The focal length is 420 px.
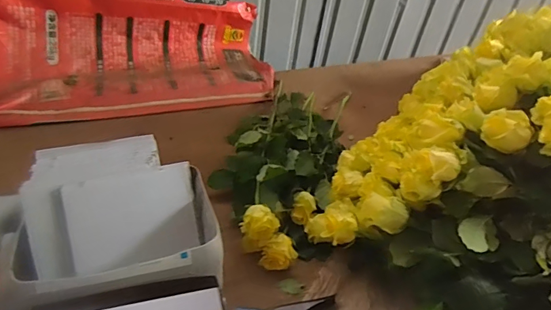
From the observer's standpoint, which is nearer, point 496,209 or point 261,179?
point 496,209

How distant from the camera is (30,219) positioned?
0.496 metres

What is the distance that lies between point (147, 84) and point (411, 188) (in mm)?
647

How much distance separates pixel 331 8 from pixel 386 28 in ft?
0.816

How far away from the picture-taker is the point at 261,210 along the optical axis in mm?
621

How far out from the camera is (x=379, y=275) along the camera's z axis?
2.047 ft

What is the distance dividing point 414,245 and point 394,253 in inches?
1.10

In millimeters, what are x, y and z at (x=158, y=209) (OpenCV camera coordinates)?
(-151, 69, 530)

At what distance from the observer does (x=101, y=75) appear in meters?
0.962

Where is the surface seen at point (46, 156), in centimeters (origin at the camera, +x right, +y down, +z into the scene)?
(-30.3, 0.2, 53.6)

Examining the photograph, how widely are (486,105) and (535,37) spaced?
140 millimetres

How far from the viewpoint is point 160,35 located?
1066mm

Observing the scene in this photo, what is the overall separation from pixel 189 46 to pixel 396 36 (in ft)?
2.309

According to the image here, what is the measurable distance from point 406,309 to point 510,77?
13.33 inches

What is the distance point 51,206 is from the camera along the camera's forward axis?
0.505m

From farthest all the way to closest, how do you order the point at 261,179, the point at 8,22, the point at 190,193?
the point at 8,22
the point at 261,179
the point at 190,193

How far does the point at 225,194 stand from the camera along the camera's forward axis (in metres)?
0.718

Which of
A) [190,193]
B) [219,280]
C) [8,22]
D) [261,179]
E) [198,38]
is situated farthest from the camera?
[198,38]

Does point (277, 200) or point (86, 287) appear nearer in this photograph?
point (86, 287)

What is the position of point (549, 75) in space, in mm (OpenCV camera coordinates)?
(346, -102, 565)

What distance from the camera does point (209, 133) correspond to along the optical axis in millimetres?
854

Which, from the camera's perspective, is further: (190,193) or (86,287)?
(190,193)

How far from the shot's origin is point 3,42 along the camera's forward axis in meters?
0.877
